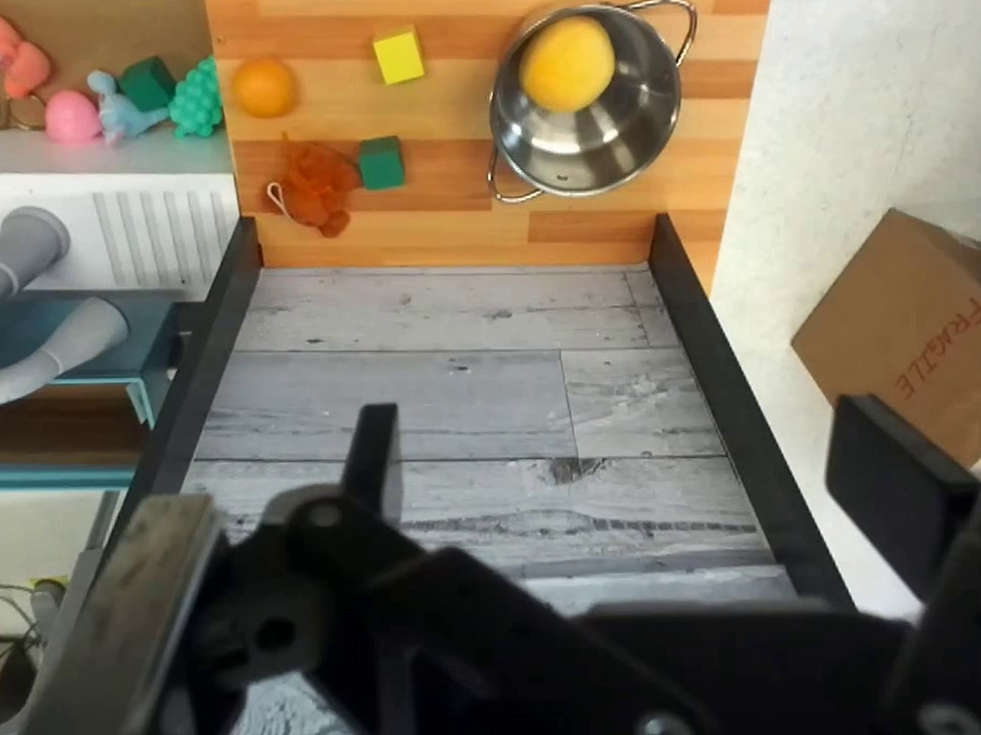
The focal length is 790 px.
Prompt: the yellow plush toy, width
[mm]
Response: 68 millimetres.

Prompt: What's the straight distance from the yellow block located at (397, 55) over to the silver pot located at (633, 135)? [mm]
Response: 180 millimetres.

